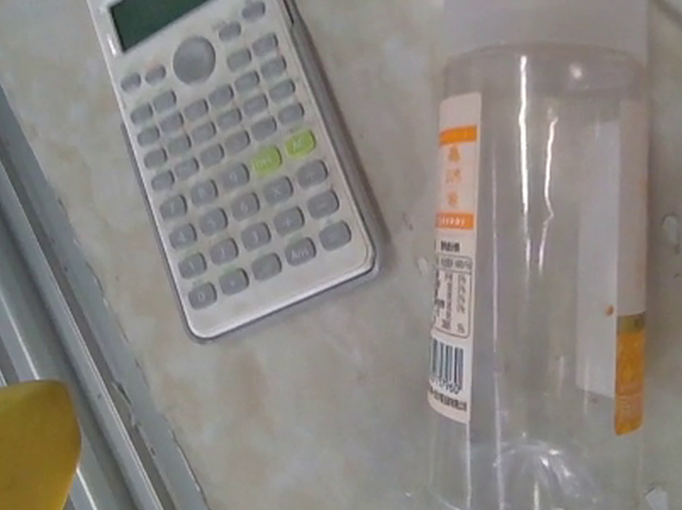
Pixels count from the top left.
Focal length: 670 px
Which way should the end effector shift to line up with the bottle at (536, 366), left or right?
Right for the bottle at (536, 366).

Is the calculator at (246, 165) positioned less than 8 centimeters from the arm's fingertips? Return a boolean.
False

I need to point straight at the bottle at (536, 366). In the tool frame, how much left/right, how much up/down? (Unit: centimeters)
Aligning the claw with the bottle at (536, 366) in the end effector's frame takes 3.3 centimeters right and 4.3 centimeters down.

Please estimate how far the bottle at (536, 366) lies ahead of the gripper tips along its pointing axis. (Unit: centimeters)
Still 5.6 centimeters.

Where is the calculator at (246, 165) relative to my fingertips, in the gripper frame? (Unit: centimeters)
Move 5.4 centimeters left, 3.2 centimeters down and 14.6 centimeters forward.

